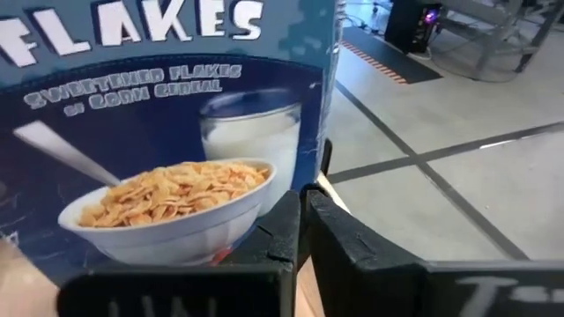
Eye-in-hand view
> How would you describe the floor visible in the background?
Light grey with dark lines
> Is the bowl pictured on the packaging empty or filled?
The pictured bowl is filled with flakes.
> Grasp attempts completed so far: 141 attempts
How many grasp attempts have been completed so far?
141 attempts
> What's farther from the viewpoint: pixel [272, 210] or pixel [182, 143]?
Pixel [182, 143]
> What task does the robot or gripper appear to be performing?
Handling a cereal box
